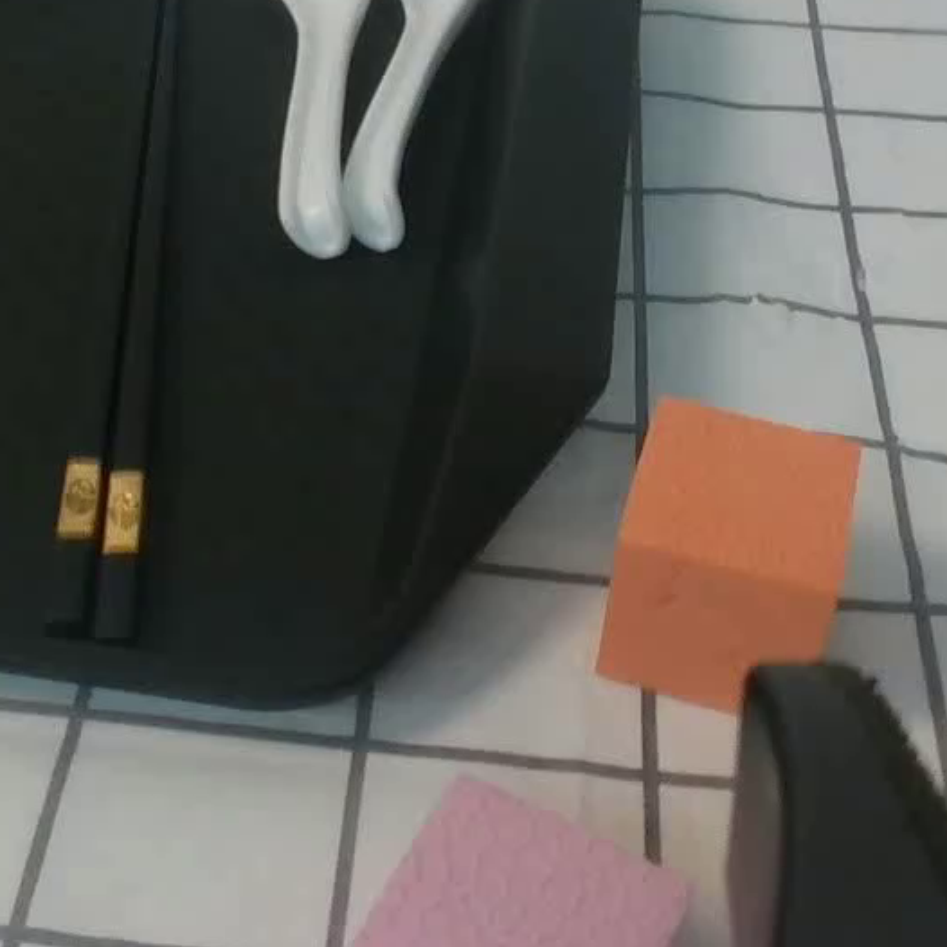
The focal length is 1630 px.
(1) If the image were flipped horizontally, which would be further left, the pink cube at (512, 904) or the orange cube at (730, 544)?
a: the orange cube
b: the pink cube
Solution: a
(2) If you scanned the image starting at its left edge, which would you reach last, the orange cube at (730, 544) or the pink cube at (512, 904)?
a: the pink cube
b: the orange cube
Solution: b
